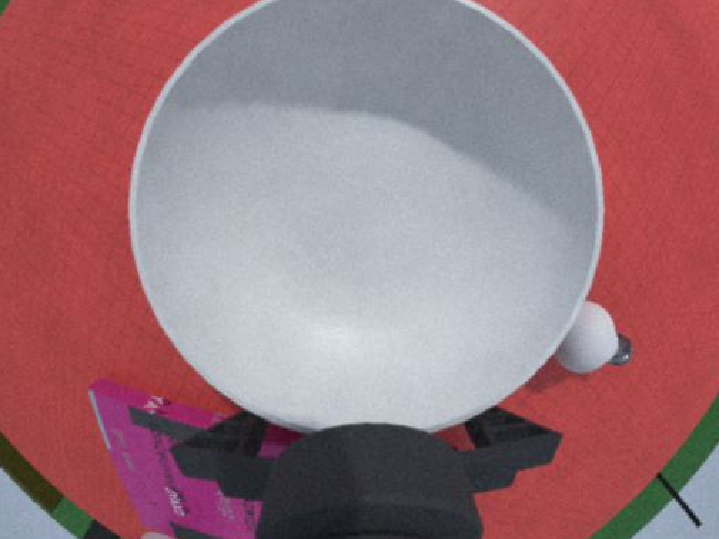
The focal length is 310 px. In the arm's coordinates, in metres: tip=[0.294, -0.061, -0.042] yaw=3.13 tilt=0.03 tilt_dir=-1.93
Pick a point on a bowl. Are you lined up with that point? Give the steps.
Bowl: at (365, 207)
Spot straight below the gripper: (364, 396)
Error right in the image ~ 0.003 m
Error up in the image ~ 0.087 m
Image right, in the arm's axes = (cos(yaw), sin(yaw)) = (cos(3.13), sin(3.13)) = (-1.000, 0.012)
Image up, in the arm's axes = (-sin(yaw), cos(yaw)) = (-0.012, -1.000)
Move = error right * image right + error up * image up = 0.003 * (-1.000, 0.012) + 0.087 * (-0.012, -1.000) = (-0.004, -0.087) m
Goal = tip + move = (0.294, -0.061) + (-0.004, -0.087) = (0.290, -0.148) m
Length of the move = sqrt((-0.004)**2 + (-0.087)**2) = 0.087 m
Lined up (within 0.02 m)? 0.087 >= 0.02, so no
